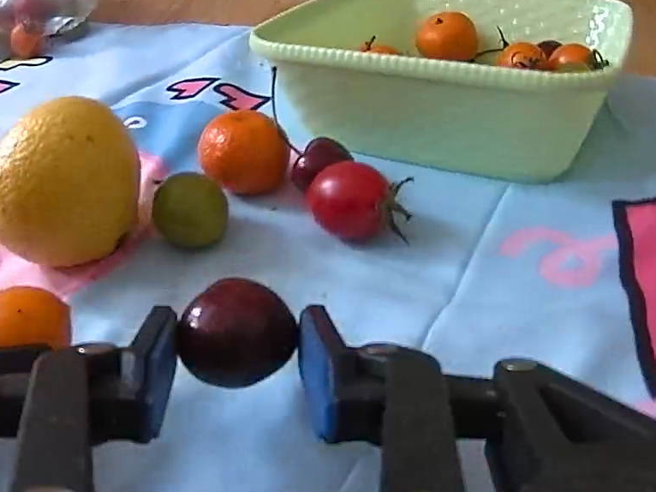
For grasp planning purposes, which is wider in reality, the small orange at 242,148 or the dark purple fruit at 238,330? The small orange
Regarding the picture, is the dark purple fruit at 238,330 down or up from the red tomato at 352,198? Down
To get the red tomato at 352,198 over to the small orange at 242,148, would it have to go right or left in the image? Left
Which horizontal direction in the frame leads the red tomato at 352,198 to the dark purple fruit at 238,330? Left
